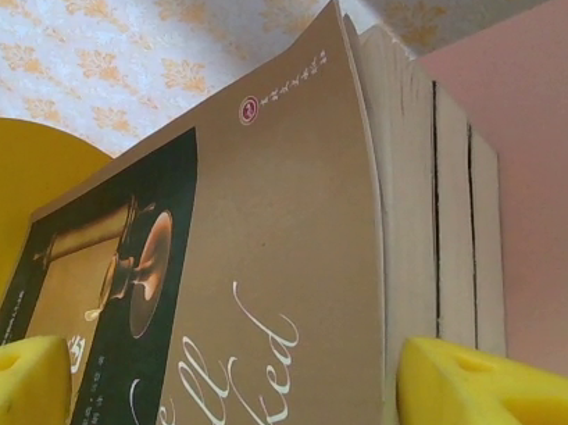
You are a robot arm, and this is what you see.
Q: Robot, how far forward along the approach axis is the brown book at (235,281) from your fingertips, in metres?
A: about 0.030 m
